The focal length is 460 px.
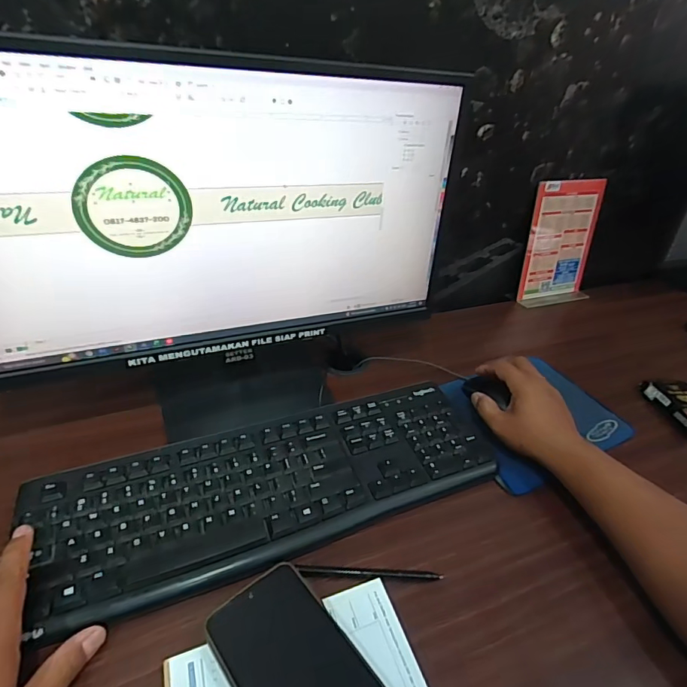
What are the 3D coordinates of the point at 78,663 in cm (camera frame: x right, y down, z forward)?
(-18.0, 21.9, 33.1)

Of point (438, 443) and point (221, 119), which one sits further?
point (438, 443)

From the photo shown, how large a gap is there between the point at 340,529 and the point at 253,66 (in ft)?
1.35

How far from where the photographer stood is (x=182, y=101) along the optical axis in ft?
1.25

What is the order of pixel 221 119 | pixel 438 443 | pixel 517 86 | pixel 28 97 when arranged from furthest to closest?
pixel 517 86, pixel 438 443, pixel 221 119, pixel 28 97

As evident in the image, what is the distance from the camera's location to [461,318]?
90.5 cm

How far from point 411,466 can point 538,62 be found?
57.0 cm

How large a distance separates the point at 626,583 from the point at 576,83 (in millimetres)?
647

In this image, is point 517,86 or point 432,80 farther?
point 517,86

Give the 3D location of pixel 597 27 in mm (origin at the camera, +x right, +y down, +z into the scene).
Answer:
(353, -438, 598)

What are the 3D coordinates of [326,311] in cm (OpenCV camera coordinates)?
(-2.0, -3.9, 55.1)

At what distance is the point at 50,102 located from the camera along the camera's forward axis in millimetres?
350

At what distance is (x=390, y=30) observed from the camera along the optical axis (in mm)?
519

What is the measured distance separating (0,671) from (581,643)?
403mm

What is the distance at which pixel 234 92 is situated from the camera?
389 millimetres

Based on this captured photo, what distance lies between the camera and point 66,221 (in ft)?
1.31

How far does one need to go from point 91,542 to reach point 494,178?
676 mm

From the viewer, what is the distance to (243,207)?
445 mm

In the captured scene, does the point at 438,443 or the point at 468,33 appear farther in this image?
the point at 468,33

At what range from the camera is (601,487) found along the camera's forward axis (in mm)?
416

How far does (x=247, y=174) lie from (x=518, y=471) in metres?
0.41

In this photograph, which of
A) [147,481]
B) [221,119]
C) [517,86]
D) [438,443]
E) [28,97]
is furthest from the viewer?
[517,86]

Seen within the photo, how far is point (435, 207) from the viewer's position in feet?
1.72
